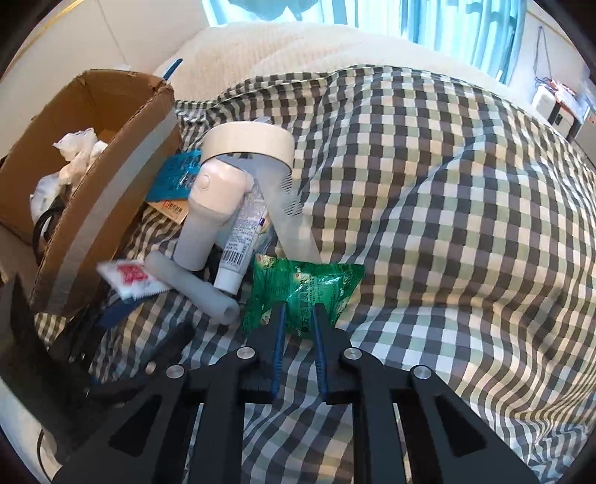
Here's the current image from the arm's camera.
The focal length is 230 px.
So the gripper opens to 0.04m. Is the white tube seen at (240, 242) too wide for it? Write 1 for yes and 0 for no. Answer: 0
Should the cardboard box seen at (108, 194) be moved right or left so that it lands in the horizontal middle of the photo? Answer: right
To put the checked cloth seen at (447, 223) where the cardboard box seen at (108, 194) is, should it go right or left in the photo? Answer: left
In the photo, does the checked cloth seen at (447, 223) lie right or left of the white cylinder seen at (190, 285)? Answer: right
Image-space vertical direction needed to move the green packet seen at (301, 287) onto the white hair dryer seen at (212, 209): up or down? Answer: up
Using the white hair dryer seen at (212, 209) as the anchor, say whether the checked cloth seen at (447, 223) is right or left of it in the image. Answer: right
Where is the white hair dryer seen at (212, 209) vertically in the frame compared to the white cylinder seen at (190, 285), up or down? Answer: up
